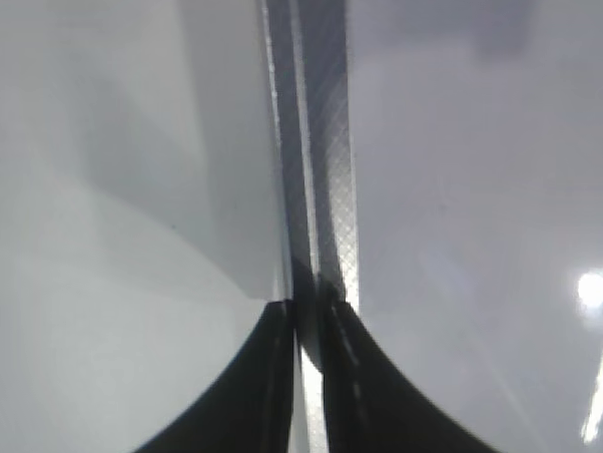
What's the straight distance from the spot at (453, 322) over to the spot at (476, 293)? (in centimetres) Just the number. 1.3
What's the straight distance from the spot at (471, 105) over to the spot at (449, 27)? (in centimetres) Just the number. 2.5
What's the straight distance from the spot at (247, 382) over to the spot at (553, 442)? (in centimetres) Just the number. 18.1
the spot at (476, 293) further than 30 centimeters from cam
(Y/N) N
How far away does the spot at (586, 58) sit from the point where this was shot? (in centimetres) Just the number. 14.4
